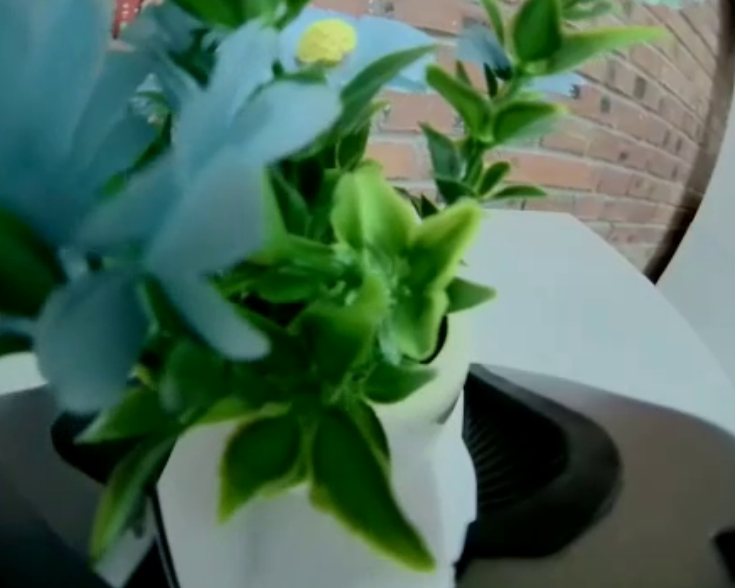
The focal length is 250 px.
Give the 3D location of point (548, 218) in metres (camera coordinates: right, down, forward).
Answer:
(0.268, -0.098, 0.334)

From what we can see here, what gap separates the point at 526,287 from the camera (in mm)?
218

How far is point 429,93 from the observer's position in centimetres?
23.4

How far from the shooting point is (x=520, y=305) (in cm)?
20.2

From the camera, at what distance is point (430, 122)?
0.259m

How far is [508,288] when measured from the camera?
0.215m

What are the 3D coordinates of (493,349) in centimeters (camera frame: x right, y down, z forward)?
(8.4, 3.9, 17.0)

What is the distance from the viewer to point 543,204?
36.6 centimetres

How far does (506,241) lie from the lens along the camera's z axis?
0.272 m

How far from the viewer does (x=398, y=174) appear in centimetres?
30.0

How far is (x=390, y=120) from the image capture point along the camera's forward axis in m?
0.251

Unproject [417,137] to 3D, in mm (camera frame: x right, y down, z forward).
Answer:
(66, -182, 269)
